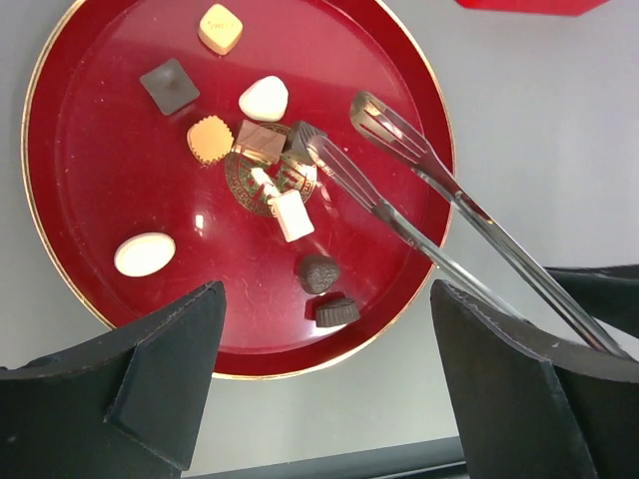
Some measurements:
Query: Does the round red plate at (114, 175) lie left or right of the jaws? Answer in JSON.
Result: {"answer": "left"}
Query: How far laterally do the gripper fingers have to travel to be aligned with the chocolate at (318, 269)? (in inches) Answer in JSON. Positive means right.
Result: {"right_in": -0.3}
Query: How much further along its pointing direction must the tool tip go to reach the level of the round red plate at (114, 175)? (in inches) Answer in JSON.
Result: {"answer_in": 4.5}
